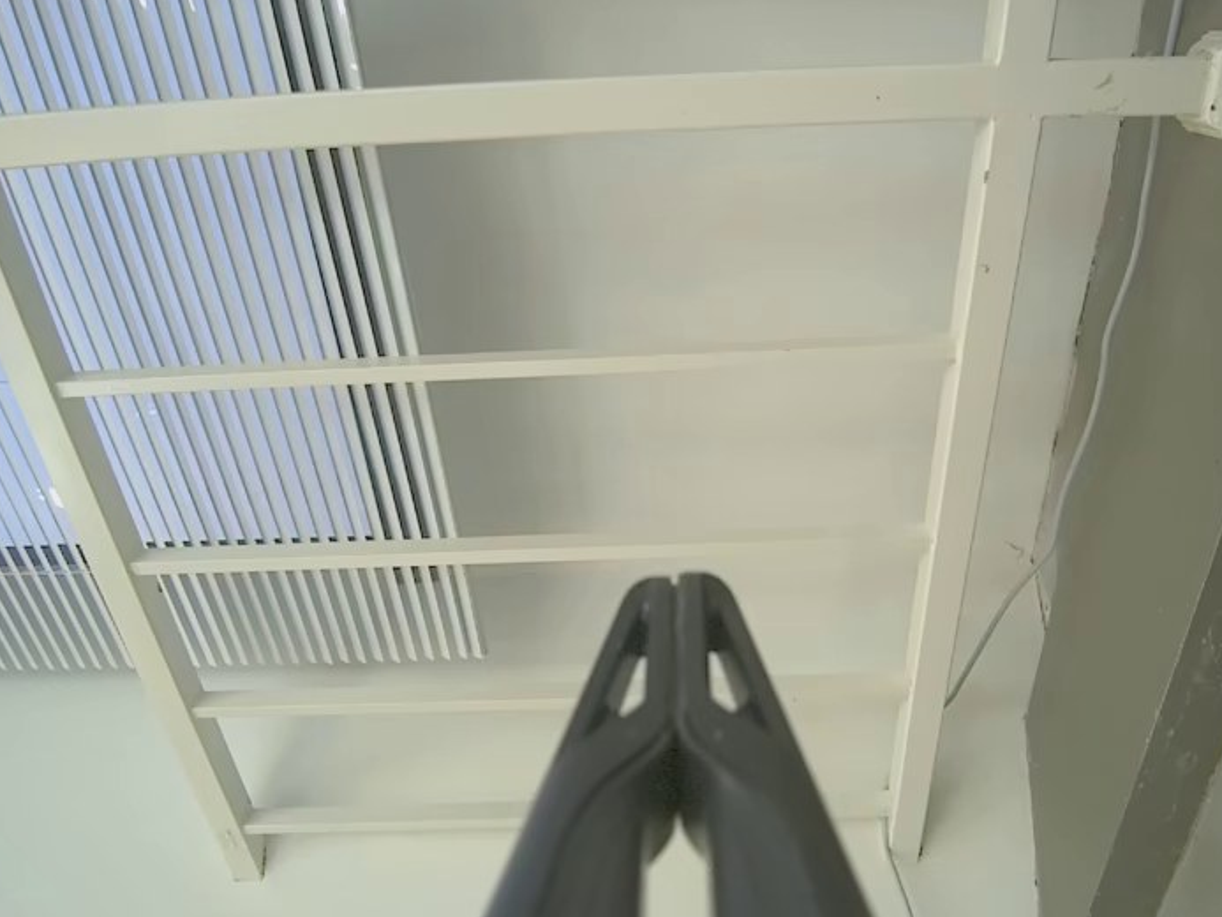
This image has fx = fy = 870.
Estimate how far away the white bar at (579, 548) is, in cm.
92.6
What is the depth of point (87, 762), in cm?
124.1
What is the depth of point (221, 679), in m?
1.166
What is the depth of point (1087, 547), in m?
0.918
